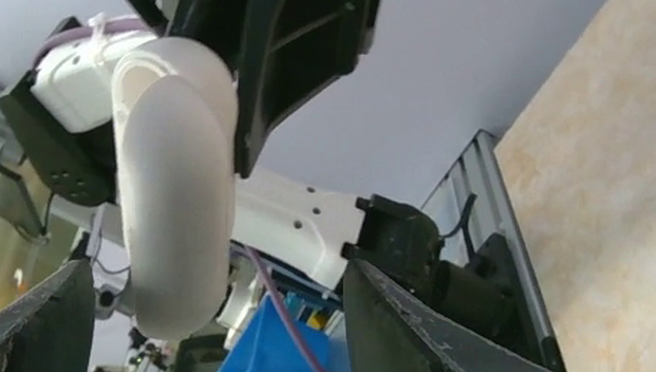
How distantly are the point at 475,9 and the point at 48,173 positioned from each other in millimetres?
500

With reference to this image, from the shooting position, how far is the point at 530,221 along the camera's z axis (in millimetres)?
593

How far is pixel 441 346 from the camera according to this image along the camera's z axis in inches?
3.77

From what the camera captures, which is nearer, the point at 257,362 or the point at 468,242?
the point at 468,242

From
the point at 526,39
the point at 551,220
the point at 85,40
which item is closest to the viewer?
the point at 85,40

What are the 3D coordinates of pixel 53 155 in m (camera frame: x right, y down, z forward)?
(-0.209, -0.023, 0.449)

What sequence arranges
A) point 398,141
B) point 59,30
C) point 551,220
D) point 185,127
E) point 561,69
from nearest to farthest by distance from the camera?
point 185,127 → point 59,30 → point 551,220 → point 561,69 → point 398,141

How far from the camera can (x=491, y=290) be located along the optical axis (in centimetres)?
53.2

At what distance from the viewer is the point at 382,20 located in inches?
29.03

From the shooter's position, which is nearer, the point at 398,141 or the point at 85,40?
the point at 85,40

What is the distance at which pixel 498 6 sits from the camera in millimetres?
723

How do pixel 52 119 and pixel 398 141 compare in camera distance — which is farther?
pixel 398 141

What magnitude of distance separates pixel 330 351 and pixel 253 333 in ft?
0.381

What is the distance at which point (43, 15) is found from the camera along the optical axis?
759mm

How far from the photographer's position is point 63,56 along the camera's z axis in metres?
0.416

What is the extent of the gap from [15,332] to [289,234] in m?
0.404

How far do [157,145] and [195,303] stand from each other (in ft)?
0.124

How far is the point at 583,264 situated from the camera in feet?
1.609

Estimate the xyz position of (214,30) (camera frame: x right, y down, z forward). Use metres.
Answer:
(-0.033, -0.045, 0.176)

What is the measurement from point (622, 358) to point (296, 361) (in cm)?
51.2

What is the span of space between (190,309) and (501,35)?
67.4 centimetres

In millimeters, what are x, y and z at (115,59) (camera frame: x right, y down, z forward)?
(-136, -81, 383)

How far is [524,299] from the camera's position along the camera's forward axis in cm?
52.8
